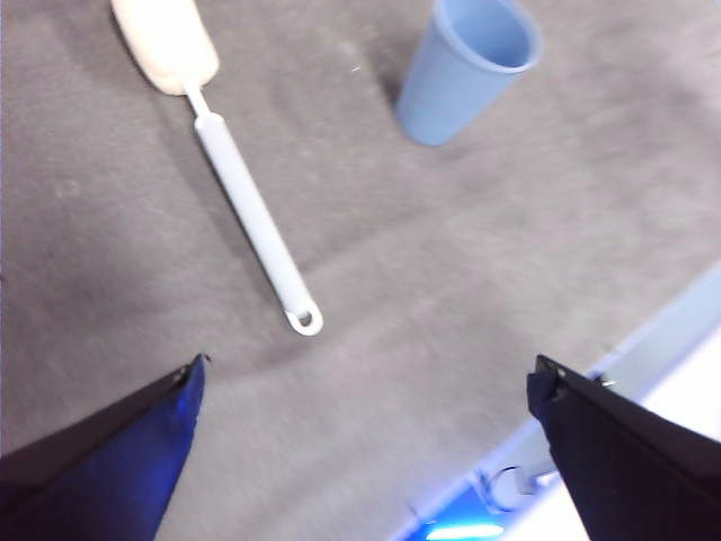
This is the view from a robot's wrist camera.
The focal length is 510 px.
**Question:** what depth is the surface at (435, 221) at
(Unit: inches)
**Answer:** Roughly 16.3 inches

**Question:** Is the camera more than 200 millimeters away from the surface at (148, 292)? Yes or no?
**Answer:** Yes

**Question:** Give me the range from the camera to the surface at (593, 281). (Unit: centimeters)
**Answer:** Roughly 44.7 centimeters

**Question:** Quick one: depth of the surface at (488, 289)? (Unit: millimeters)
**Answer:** Roughly 406 millimeters

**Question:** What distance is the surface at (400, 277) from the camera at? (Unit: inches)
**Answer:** Roughly 15.1 inches

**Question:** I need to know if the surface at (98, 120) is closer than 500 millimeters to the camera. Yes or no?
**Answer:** Yes

